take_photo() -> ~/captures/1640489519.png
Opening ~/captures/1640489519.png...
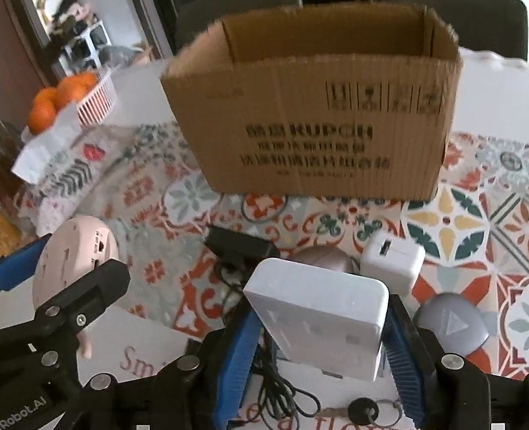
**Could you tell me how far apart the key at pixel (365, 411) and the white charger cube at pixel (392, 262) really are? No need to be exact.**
~11 cm

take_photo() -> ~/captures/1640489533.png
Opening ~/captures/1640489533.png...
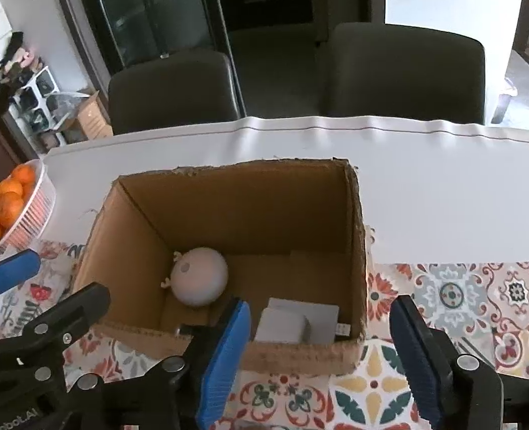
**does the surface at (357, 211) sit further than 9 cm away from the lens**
yes

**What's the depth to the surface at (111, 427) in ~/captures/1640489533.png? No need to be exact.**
~6 cm

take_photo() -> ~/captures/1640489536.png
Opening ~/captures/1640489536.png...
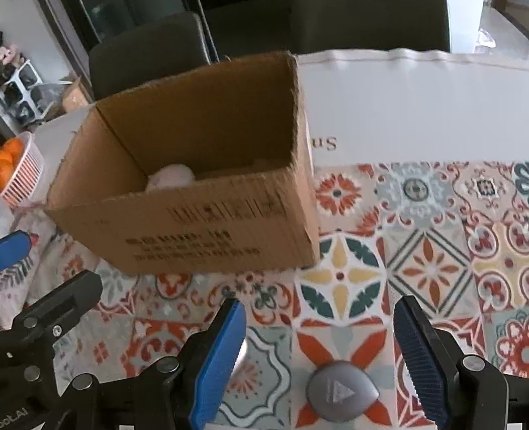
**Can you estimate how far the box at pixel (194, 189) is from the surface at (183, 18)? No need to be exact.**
~57 cm

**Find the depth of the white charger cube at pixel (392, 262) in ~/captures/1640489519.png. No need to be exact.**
~20 cm

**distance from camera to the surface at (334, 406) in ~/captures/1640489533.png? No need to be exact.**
~26 cm

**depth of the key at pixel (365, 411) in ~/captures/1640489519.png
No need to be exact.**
~18 cm

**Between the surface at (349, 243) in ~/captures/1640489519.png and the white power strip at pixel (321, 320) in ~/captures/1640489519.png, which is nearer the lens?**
the white power strip at pixel (321, 320) in ~/captures/1640489519.png

